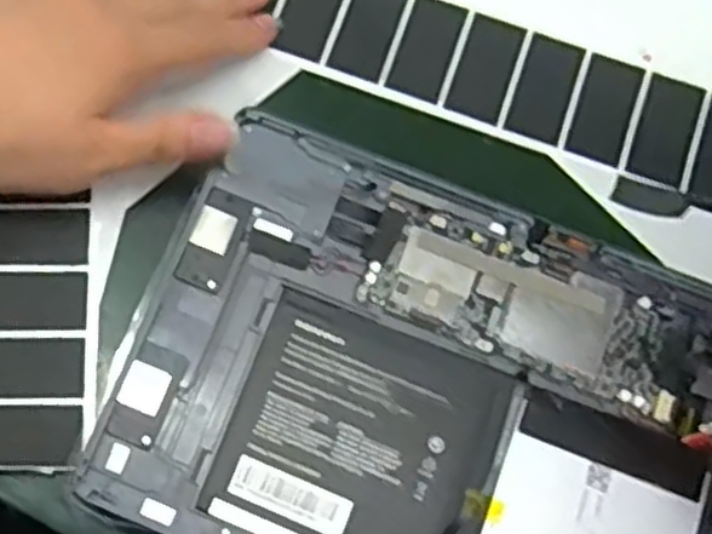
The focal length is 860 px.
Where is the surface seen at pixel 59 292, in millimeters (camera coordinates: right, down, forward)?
(-117, 10, 325)

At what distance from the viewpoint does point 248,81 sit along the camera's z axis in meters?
0.371

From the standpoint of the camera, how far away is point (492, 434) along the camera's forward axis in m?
0.326

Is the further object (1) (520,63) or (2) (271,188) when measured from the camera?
(1) (520,63)

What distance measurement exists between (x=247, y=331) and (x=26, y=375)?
0.087m

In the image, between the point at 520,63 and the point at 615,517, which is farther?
the point at 520,63

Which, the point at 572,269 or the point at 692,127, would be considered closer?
the point at 572,269

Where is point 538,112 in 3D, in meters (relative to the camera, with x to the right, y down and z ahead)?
(0.076, -0.066, 0.396)

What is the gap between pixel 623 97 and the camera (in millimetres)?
406

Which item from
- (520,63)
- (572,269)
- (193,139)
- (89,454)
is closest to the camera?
(89,454)

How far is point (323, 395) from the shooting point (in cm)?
31.8

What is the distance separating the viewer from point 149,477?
29.6 cm

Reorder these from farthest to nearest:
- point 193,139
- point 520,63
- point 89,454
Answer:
1. point 520,63
2. point 193,139
3. point 89,454

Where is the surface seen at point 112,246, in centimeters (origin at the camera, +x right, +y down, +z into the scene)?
(-9.8, -0.9, 33.6)

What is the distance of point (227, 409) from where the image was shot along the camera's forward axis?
0.311 meters

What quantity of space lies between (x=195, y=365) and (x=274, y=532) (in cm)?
6.7

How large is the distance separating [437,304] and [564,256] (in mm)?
55

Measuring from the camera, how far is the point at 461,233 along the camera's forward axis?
0.352 meters

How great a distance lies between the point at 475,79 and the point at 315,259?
118 mm

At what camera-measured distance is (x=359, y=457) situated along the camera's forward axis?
31.3 cm

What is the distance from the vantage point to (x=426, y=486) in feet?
1.031

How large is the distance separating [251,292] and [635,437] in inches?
6.03

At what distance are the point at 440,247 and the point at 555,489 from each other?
100 mm
